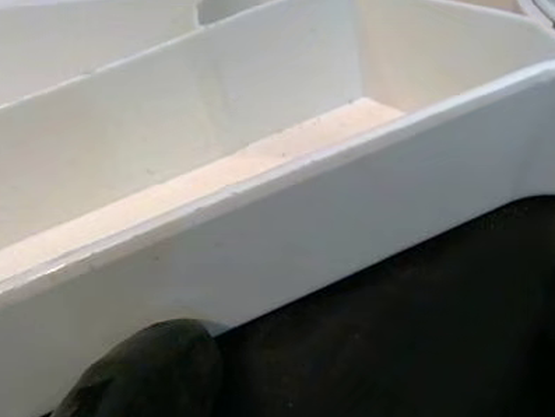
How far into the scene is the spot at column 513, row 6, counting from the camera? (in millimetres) 121
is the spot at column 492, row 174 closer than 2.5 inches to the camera No
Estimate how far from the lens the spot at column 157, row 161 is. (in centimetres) 14.6
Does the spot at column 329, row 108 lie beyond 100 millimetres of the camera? Yes
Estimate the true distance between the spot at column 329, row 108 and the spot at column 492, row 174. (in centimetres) 6.2
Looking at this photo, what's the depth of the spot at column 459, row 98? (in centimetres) 8.6
